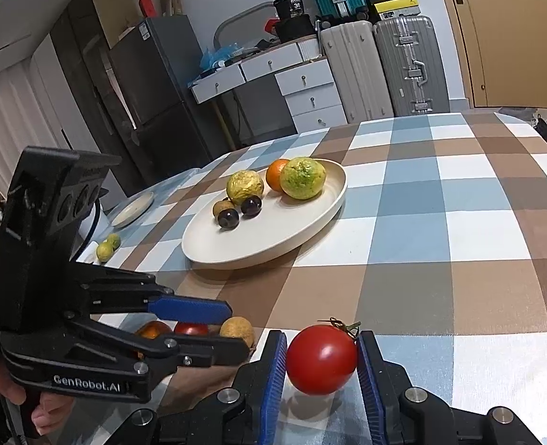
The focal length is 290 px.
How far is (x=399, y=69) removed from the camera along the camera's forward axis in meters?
1.400

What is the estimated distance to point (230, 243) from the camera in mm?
321

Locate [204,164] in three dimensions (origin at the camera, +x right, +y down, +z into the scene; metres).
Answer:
(-0.559, -0.475, 2.281)

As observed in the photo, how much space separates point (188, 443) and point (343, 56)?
1820 mm

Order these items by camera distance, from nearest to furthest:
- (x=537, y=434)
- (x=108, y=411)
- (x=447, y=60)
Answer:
1. (x=537, y=434)
2. (x=108, y=411)
3. (x=447, y=60)

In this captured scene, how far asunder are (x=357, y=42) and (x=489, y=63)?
42.16 inches

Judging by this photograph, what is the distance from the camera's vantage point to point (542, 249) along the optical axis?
14.9 centimetres

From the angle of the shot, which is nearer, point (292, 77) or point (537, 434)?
point (537, 434)

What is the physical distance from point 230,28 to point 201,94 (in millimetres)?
671

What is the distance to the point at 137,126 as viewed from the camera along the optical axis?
231.2 cm

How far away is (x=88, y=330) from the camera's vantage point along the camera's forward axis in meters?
0.123

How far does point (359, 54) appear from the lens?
1452 millimetres

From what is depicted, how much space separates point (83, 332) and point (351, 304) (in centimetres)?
17.0

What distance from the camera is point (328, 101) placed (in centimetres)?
170.8

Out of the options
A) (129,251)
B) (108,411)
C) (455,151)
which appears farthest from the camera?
(129,251)

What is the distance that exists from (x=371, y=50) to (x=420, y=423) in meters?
1.788

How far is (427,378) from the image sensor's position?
0.404 ft

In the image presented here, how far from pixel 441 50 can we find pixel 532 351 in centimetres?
225.2

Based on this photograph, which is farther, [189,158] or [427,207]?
[189,158]

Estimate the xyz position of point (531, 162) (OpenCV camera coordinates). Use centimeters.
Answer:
(29.5, -8.8, 24.0)

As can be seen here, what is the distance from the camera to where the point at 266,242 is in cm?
29.4

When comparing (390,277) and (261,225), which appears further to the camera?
(261,225)

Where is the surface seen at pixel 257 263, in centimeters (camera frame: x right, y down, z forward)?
(-1.4, 3.4, 24.8)
